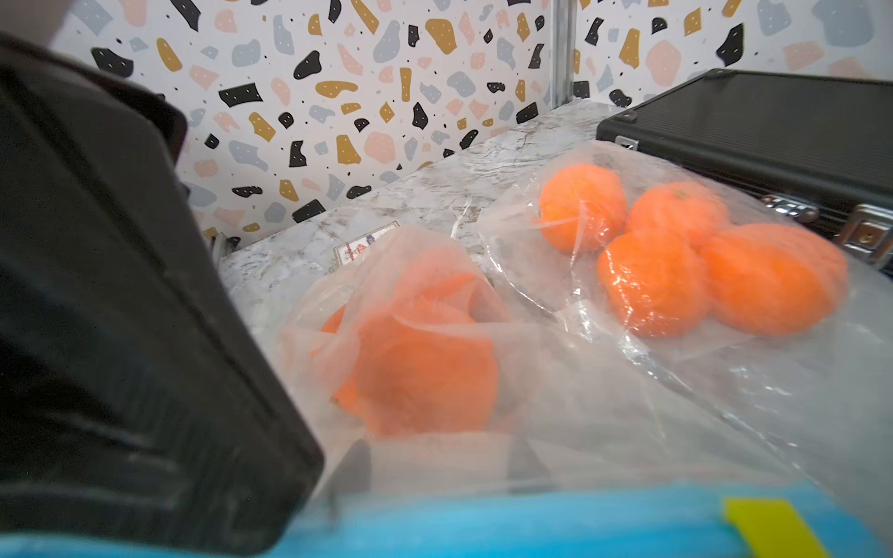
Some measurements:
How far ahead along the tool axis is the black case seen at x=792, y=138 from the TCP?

22.9 centimeters

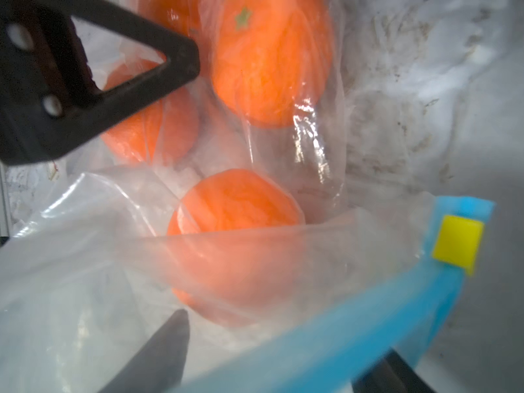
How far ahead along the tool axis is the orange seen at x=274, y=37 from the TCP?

5.9 centimeters

